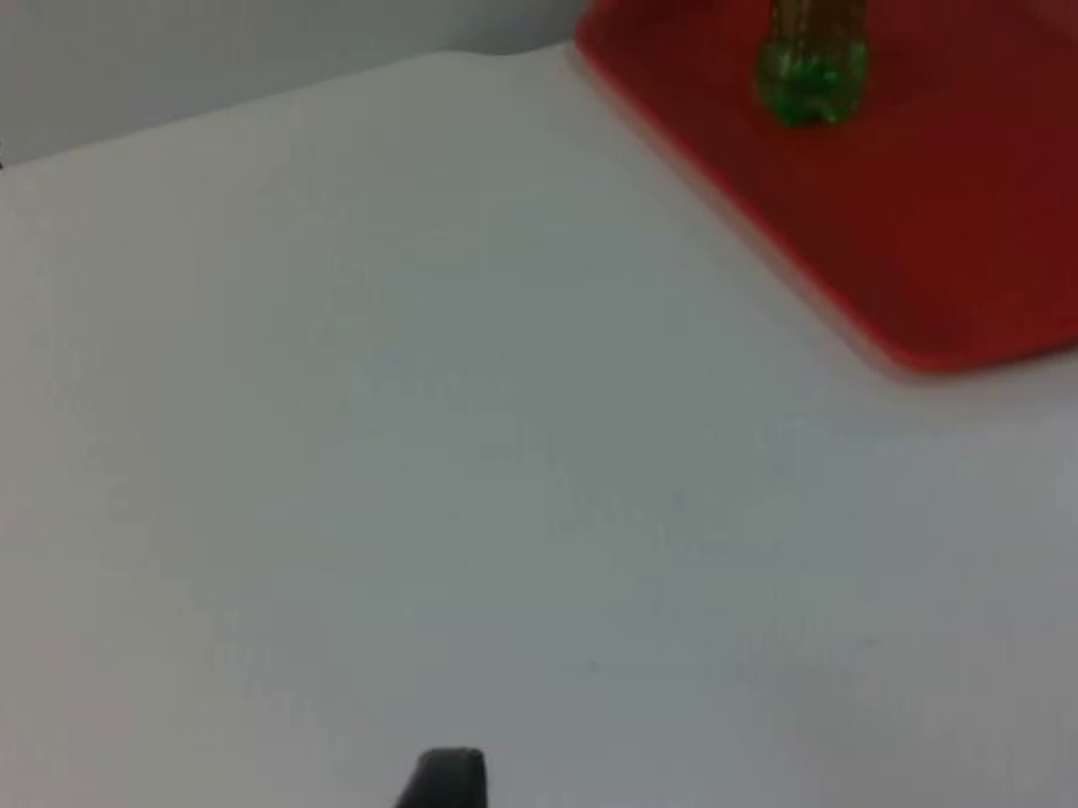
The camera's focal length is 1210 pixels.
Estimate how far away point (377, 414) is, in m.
0.549
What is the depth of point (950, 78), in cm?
67.2
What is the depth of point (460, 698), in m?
0.450
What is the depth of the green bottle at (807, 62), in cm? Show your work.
Actual span ≈ 5.5 cm
Edge pixels: (759, 62), (866, 62)
Span in pixels = 866 - 759 = 107 px
Depth = focal length * actual span / span in pixels = 1210 * 5.5 / 107 = 62.2 cm
